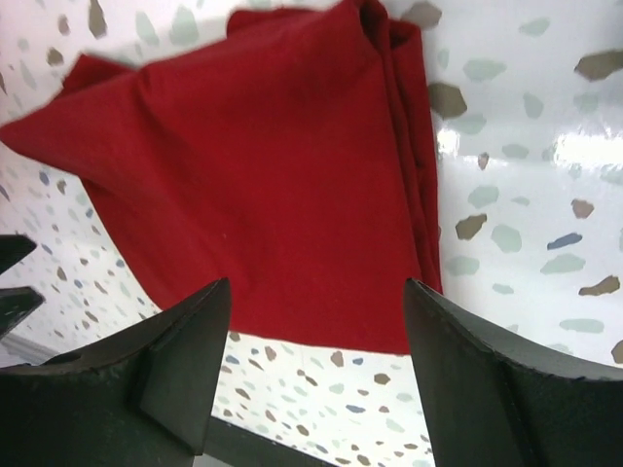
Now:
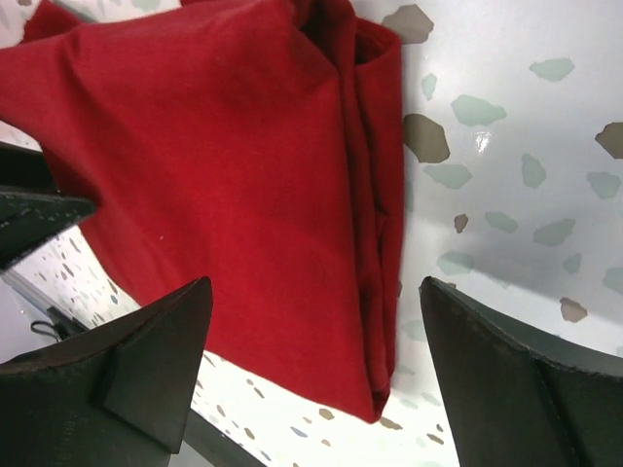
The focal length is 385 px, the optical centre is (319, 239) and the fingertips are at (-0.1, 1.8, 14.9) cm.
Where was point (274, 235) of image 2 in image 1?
[332, 207]
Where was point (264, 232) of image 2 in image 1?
[323, 206]
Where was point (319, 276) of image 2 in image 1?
[378, 230]
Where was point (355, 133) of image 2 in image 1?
[397, 103]
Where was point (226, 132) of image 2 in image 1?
[288, 125]
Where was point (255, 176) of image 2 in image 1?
[313, 158]
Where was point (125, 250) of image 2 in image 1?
[174, 261]
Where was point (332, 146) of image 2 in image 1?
[381, 116]
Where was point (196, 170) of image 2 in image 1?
[257, 167]
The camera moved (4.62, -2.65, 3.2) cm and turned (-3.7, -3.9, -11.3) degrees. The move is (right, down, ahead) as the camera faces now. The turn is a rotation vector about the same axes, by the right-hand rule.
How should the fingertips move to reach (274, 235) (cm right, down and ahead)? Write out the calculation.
Match in image 1: (332, 207)
Lens distortion: small
Corrected for the turn = (332, 207) rotated by (3.7, 3.9, 11.3) degrees = (367, 188)
Shift in x = 367 - 274 = 93 px
Pixels from centre = 367 - 319 = 48 px
Depth = (focal length × move right - pixels from centre × move ahead) / shift = (385 × 4.62 - 48 × 3.2) / 93 = (1778.7 - 153.6) / 93 = 1625.1 / 93 = 17.5 cm
Right of the camera = (x - centre x) × depth / focal length = (274 - 319) × 17.5 / 385 = -2.0 cm
Down from the camera = (y - centre y) × depth / focal length = (235 - 239) × 17.5 / 385 = -0.2 cm
Offset = (right, down, depth) - fingertips = (-2.0, -0.2, 17.5) - (-0.1, 1.8, 14.9) = (-1.9, -2.0, 2.6) cm
Between the fingers? no
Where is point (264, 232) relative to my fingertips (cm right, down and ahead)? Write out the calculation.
Match in image 1: (323, 206)
Lens distortion: small
Corrected for the turn = (323, 206) rotated by (3.7, 3.9, 11.3) degrees = (358, 185)
Shift in x = 358 - 264 = 94 px
Pixels from centre = 358 - 319 = 39 px
Depth = (focal length × move right - pixels from centre × move ahead) / shift = (385 × 4.62 - 39 × 3.2) / 94 = (1778.7 - 124.8) / 94 = 1653.9 / 94 = 17.6 cm
Right of the camera = (x - centre x) × depth / focal length = (264 - 319) × 17.6 / 385 = -2.5 cm
Down from the camera = (y - centre y) × depth / focal length = (232 - 239) × 17.6 / 385 = -0.3 cm
Offset = (right, down, depth) - fingertips = (-2.5, -0.3, 17.6) - (-0.1, 1.8, 14.9) = (-2.4, -2.1, 2.7) cm
Between the fingers? no
